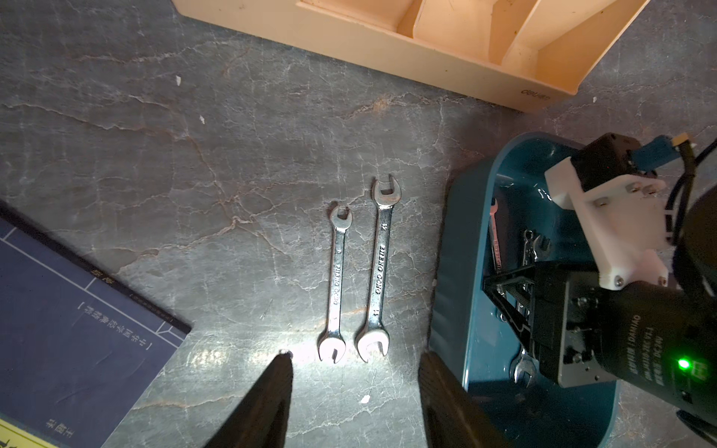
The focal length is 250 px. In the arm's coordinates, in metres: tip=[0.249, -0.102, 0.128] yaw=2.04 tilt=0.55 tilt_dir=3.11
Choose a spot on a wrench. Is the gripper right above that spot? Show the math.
Wrench: pixel (332, 346)
Going straight down, the gripper lands at: (315, 287)
Offset right in the image ≈ 0.014 m
Offset up in the image ≈ -0.045 m
Image right, in the arm's axes = (cos(yaw), sin(yaw)) = (cos(2.04), sin(2.04)) = (-0.452, 0.892)
Image up, in the arm's axes = (-sin(yaw), cos(yaw)) = (-0.892, -0.452)
Move = offset right × image right + offset up × image up = 0.014 × (-0.452, 0.892) + (-0.045) × (-0.892, -0.452) = (0.034, 0.033) m
Goal = tip + move = (0.249, -0.102) + (0.034, 0.033) = (0.283, -0.069) m
Distance to move = √(0.034² + 0.033²) = 0.047 m
Lined up (within 0.02 m)? 0.047 ≥ 0.02, so no
